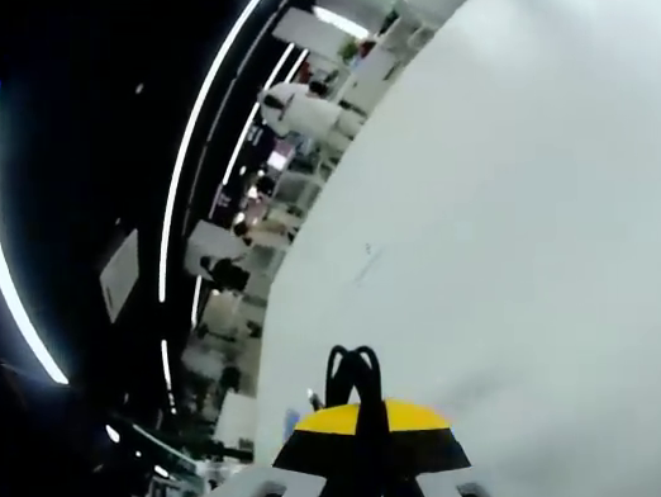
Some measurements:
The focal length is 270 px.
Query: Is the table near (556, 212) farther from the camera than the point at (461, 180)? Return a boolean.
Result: false
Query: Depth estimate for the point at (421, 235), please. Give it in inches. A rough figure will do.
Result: about 12 in
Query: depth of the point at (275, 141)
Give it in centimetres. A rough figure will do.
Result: about 311 cm
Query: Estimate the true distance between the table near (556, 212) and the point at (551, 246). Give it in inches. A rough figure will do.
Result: about 1 in
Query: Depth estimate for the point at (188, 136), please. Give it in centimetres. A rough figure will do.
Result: about 353 cm
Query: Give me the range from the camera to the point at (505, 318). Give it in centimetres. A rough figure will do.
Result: about 16 cm
